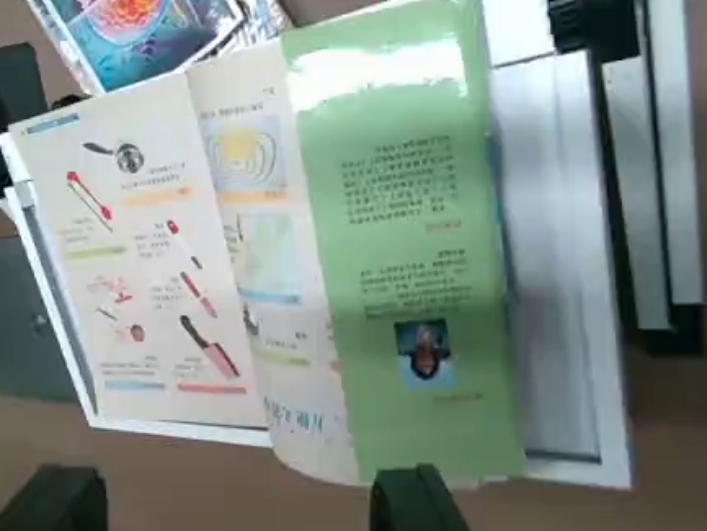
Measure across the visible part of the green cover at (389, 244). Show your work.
Actual size ≈ 8.5 cm
Endpoints: (321, 252), (498, 233)
Apparent size = √((498 - 321)² + (252 - 233)²) = 178 px
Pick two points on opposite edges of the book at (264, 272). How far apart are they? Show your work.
Actual size ≈ 23.5 cm
Endpoints: (244, 52), (282, 460)
Apparent size = √((282 - 244)² + (460 - 52)²) = 410 px
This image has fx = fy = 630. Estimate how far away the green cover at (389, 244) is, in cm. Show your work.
Distance from the camera = focal length · actual size / apparent size = 630 · 8.5 / 178 = 30.1 cm
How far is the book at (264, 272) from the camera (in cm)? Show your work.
Distance from the camera = focal length · actual size / apparent size = 630 · 23.5 / 410 = 36.1 cm
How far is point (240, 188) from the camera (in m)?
0.343
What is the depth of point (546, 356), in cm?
32.4
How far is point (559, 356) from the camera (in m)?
0.321
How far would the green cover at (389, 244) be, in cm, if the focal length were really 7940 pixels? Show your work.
Distance from the camera = focal length · actual size / apparent size = 7940 · 8.5 / 178 = 379.2 cm
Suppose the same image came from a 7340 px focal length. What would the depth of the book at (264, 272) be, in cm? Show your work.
Distance from the camera = focal length · actual size / apparent size = 7340 · 23.5 / 410 = 420.7 cm
